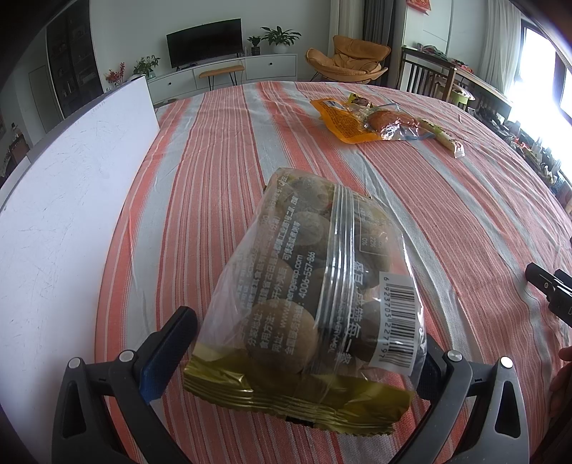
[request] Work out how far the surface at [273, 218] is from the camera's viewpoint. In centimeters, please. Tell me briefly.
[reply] The surface at [273, 218] has a depth from the camera of 8.4 cm.
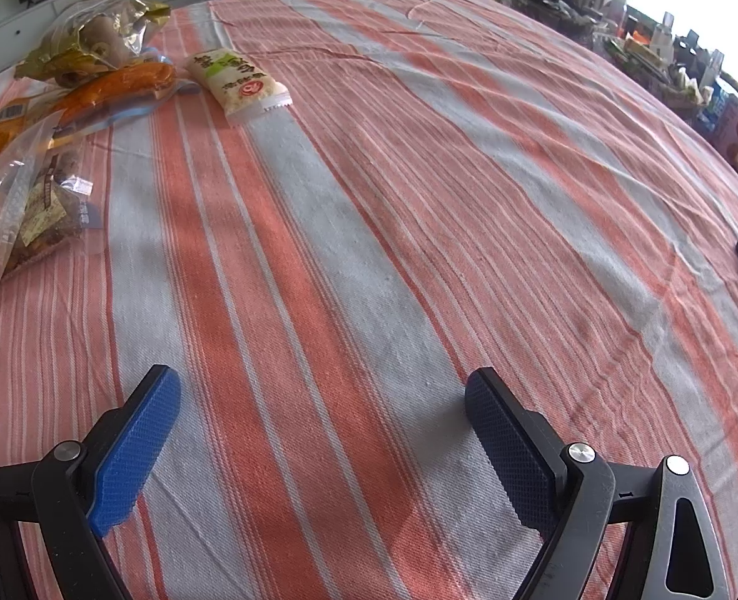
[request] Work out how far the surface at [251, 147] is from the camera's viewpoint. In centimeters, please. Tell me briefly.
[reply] The surface at [251, 147] has a depth from the camera of 17.9 cm.
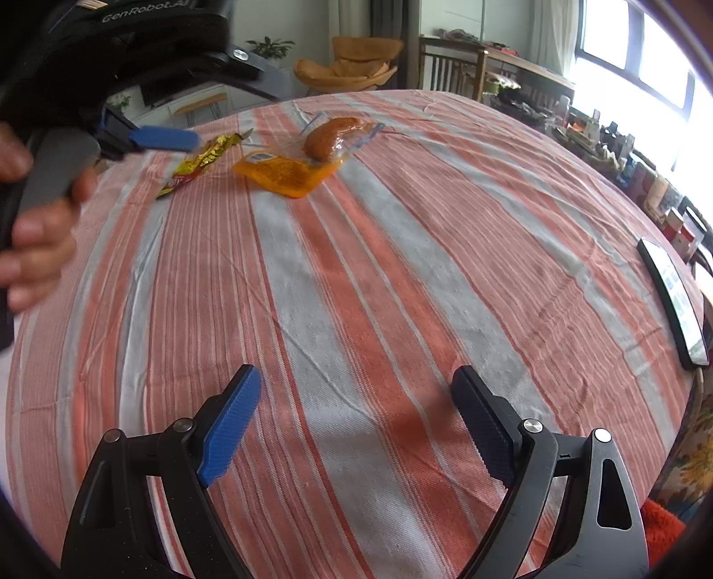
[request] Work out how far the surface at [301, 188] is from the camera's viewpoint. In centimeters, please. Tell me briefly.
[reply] The surface at [301, 188] has a depth from the camera of 21.2 cm.
